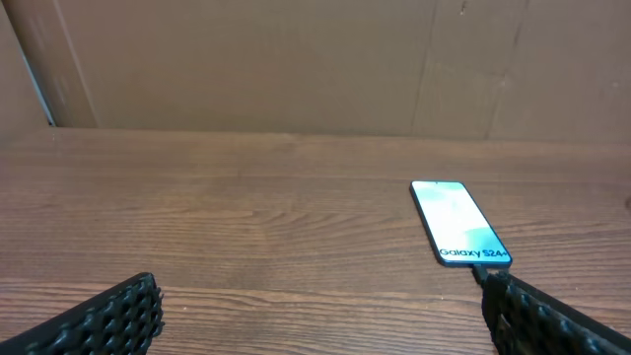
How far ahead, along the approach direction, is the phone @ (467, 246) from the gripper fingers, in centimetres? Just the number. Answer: 20.7
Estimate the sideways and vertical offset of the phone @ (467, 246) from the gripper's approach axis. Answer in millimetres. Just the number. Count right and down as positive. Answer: +164, +145
